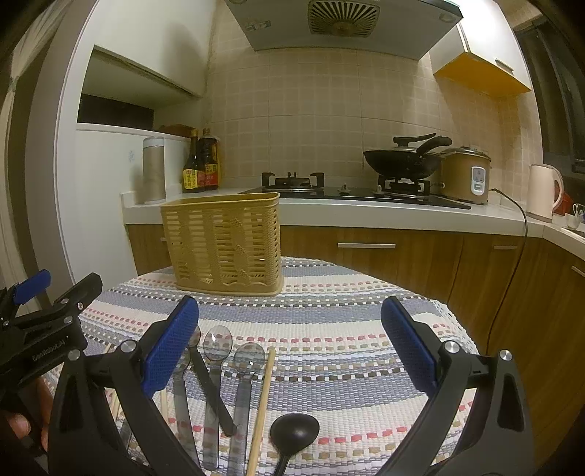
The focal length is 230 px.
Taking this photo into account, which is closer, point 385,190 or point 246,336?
point 246,336

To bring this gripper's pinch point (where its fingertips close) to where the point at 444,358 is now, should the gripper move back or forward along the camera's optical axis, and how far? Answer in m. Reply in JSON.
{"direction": "back", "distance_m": 0.073}

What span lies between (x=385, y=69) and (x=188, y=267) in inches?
48.31

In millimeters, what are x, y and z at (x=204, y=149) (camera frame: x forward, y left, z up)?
(903, 388, 394)

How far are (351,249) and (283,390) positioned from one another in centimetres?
39.9

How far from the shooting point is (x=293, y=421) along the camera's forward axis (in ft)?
0.441

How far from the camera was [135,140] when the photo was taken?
0.558 metres

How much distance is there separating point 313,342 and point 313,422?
0.350ft

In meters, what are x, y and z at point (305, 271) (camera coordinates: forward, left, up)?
(0.402, -0.025, -0.061)

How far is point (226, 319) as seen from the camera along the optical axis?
0.909 ft

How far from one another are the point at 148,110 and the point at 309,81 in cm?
89.6

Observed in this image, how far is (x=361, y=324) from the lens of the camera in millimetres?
258

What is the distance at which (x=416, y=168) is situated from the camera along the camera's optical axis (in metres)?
0.646

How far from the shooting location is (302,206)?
49.2 centimetres

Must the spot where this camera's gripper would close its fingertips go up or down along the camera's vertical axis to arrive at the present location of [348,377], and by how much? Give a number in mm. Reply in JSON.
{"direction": "down", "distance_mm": 99}

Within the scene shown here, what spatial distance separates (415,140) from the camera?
2.371 ft

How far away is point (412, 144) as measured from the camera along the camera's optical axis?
842 millimetres

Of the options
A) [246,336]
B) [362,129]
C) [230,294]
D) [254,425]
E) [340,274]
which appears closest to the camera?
[254,425]

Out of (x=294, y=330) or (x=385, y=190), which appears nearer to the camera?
(x=294, y=330)

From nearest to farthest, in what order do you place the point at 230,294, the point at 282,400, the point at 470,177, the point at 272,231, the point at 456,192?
the point at 282,400, the point at 272,231, the point at 230,294, the point at 470,177, the point at 456,192

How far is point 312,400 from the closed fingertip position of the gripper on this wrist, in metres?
0.114

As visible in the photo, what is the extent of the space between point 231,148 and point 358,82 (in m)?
0.719

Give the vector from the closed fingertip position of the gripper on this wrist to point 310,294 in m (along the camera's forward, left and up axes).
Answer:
(0.203, -0.028, -0.049)

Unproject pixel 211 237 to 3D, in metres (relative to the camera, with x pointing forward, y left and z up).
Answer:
(0.307, 0.113, 0.001)

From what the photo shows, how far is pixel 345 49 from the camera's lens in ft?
2.723

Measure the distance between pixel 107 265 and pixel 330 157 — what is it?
3.276 feet

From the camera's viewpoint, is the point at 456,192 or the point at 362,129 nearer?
the point at 456,192
